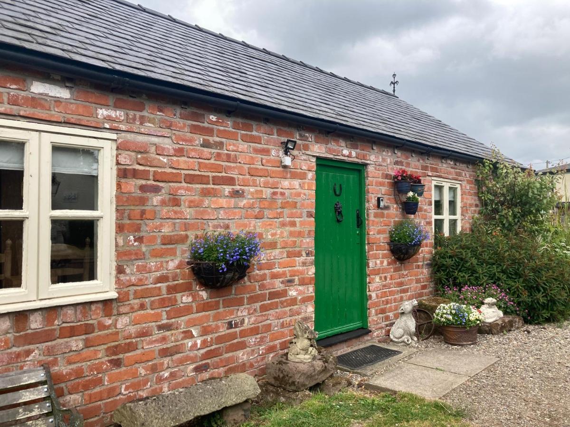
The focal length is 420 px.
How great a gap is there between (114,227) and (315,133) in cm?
285

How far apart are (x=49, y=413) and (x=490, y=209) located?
855 cm

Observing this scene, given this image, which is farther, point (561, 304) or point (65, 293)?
point (561, 304)

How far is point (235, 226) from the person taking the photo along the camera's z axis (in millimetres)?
4434

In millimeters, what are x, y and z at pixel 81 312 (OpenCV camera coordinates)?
(-1613, 787, 3328)

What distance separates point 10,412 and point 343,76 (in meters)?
9.03

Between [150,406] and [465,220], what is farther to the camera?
[465,220]

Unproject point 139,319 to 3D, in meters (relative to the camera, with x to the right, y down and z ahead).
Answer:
(-1.27, 0.92, 3.66)

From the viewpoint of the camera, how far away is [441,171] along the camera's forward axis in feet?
25.5

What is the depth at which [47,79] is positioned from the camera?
3.25 metres

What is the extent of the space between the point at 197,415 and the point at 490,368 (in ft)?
11.4

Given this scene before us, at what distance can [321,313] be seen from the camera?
5.52 metres

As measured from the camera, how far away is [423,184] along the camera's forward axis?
6785 millimetres

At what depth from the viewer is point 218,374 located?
4.21 m

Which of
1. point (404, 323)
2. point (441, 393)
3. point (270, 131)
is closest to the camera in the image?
point (441, 393)

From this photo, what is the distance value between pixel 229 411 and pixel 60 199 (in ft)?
7.39

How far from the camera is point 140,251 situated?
3684 mm

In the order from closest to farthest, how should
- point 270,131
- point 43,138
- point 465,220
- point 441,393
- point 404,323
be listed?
point 43,138 → point 441,393 → point 270,131 → point 404,323 → point 465,220

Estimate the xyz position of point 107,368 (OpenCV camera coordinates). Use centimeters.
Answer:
(-147, 128, 346)

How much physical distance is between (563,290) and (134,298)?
23.3 feet

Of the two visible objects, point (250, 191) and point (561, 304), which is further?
point (561, 304)

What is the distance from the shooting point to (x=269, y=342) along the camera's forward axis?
4.71m

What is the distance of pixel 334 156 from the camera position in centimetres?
564
